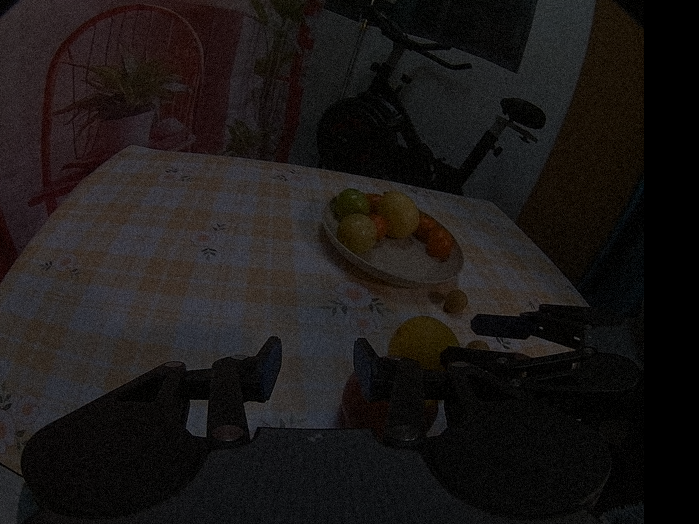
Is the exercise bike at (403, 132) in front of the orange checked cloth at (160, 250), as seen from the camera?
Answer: No.
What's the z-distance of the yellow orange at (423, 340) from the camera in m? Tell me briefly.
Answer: 0.211 meters or so.
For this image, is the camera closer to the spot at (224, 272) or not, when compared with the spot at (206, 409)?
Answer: No.
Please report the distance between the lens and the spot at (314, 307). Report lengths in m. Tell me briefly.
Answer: Somewhere near 0.280 meters.
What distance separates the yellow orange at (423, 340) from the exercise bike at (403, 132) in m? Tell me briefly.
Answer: About 1.290 meters.
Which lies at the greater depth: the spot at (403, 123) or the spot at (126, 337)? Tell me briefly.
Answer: Looks like the spot at (403, 123).
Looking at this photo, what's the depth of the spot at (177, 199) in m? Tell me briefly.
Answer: Depth: 0.371 meters.
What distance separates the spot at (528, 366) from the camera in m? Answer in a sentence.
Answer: The depth is 0.136 meters.
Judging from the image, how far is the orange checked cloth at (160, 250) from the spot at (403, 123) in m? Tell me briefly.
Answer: About 1.278 meters apart.
